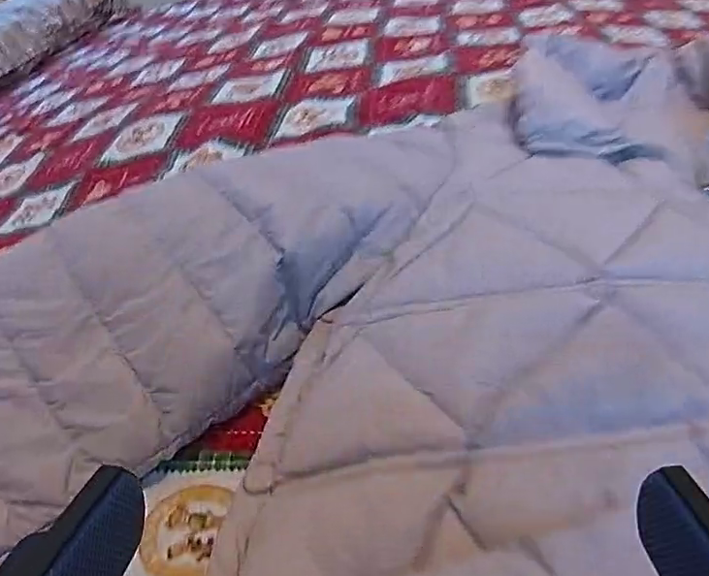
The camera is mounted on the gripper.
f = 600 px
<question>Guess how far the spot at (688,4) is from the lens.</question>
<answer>Estimated at 775 mm.</answer>
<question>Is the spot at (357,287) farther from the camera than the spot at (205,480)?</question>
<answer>yes</answer>
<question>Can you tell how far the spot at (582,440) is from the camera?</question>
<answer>The depth is 202 mm.</answer>
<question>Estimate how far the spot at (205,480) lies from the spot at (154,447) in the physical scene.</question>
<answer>About 28 mm.</answer>
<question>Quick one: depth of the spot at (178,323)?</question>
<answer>288 mm from the camera.</answer>
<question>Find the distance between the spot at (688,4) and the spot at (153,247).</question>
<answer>Estimated: 898 mm.</answer>
